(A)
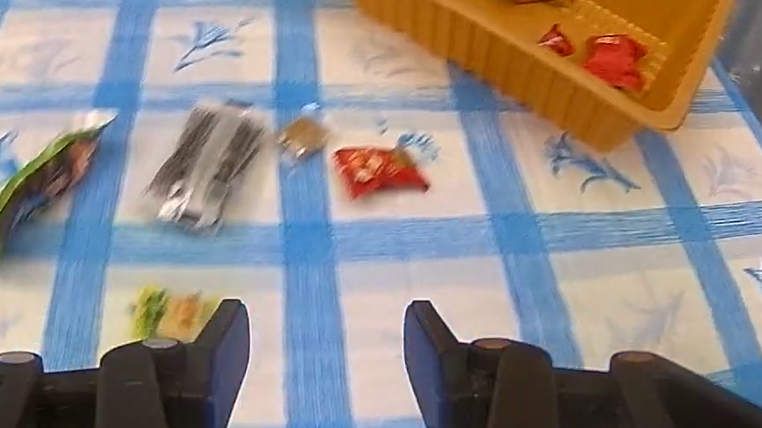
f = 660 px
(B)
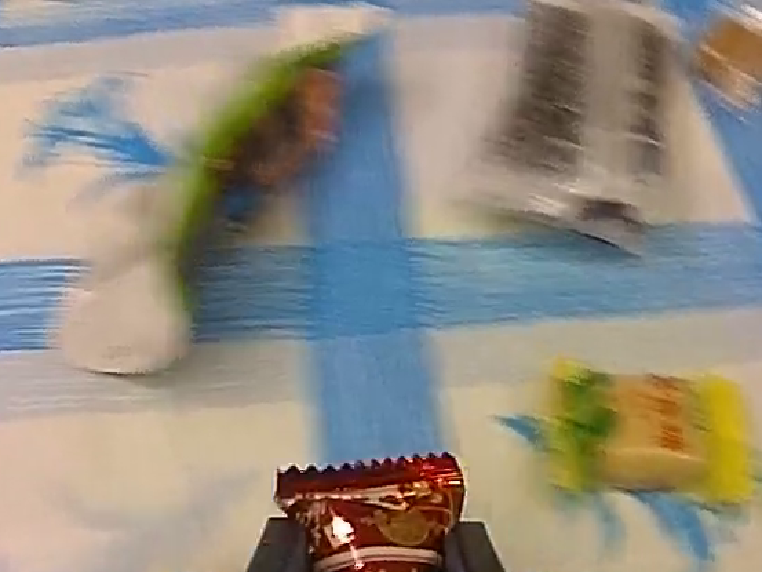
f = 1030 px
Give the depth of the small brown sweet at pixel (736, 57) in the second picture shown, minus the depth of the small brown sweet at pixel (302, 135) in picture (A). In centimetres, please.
-9.7 centimeters
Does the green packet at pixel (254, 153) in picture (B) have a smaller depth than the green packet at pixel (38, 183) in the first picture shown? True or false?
True
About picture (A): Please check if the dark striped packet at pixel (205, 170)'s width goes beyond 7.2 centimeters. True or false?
False
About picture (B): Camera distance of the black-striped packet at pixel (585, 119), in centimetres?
24.8 centimeters
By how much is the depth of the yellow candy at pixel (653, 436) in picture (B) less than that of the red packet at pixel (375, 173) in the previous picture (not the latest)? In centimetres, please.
15.3 centimeters
